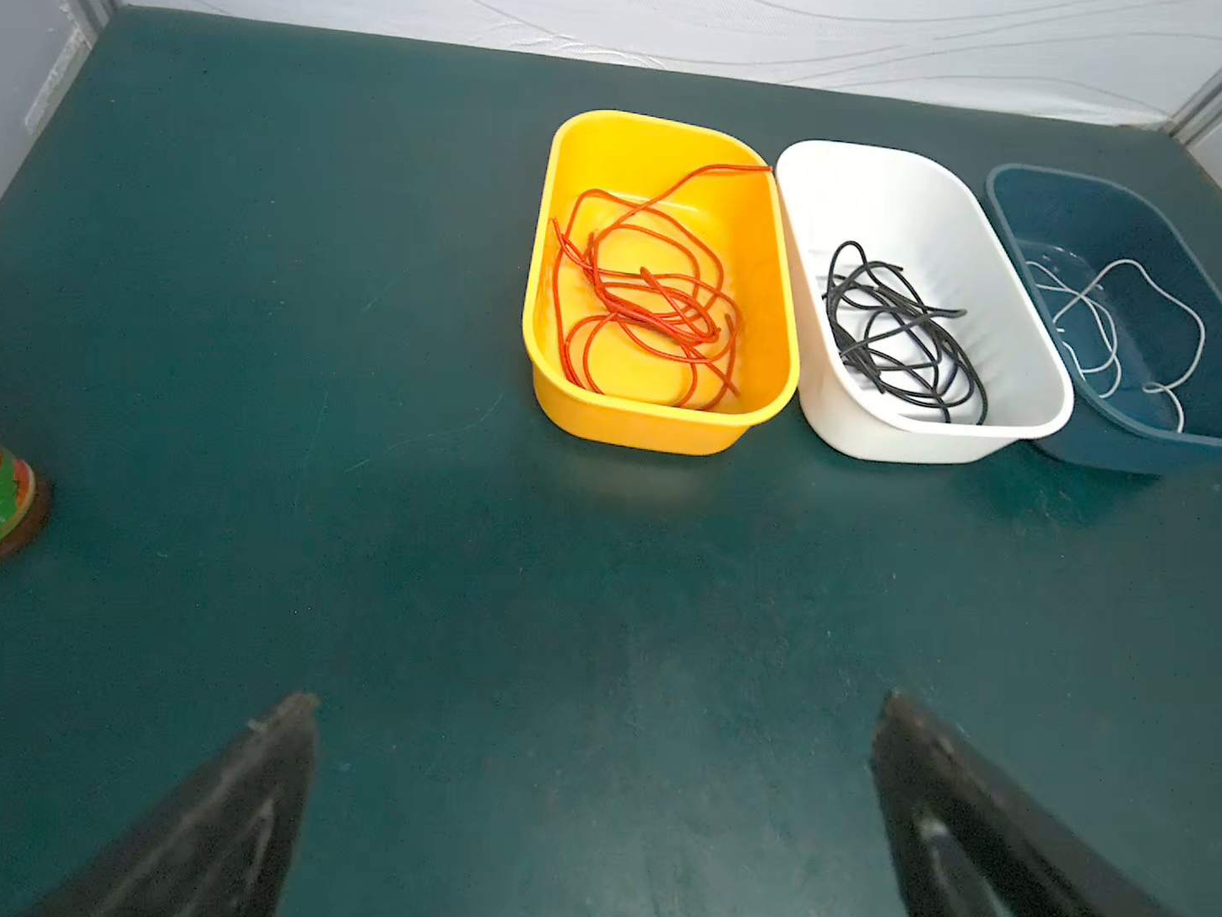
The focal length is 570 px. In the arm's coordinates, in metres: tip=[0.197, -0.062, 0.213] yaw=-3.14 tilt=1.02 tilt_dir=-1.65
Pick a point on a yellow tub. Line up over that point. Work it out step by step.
Yellow tub: pixel (629, 154)
Where the gripper would land: (519, 768)
Offset right in the image: about 0.061 m
Offset up in the image: about 0.383 m
Image right, in the arm's axes = (cos(yaw), sin(yaw)) = (cos(-3.14), sin(-3.14)) = (-1.000, -0.002)
Image up, in the arm's axes = (-sin(yaw), cos(yaw)) = (0.002, -1.000)
Move = offset right * image right + offset up * image up = 0.061 * (-1.000, -0.002) + 0.383 * (0.002, -1.000) = (-0.060, -0.383) m
Goal = tip + move = (0.197, -0.062) + (-0.060, -0.383) = (0.137, -0.445) m
Length of the move = sqrt((-0.060)^2 + (-0.383)^2) = 0.388 m
Already lined up (within 0.02 m)? 0.388 >= 0.02, so no
